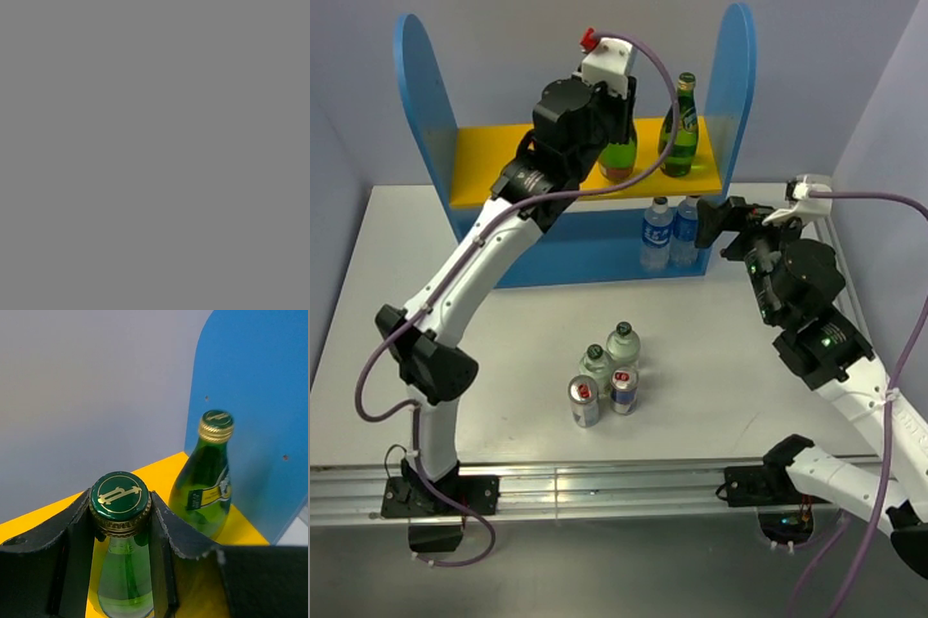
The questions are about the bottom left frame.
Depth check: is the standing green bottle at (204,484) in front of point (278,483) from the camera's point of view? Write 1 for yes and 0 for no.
1
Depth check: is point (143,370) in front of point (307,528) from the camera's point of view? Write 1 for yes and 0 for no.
1
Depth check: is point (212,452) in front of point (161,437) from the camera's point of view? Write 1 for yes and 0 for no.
1
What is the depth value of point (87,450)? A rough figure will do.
The depth is 49 cm.
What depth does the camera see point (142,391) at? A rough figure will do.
The depth is 47 cm.
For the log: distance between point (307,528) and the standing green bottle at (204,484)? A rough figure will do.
It's about 55 cm.
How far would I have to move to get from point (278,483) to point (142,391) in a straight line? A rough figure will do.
Just about 28 cm.
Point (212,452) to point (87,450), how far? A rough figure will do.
Around 32 cm, point to point.
